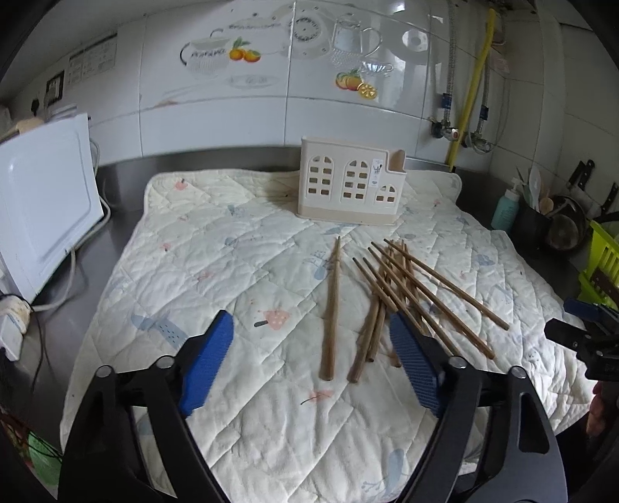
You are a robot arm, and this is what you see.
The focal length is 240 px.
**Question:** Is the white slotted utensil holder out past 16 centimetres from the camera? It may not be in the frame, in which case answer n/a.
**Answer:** Yes

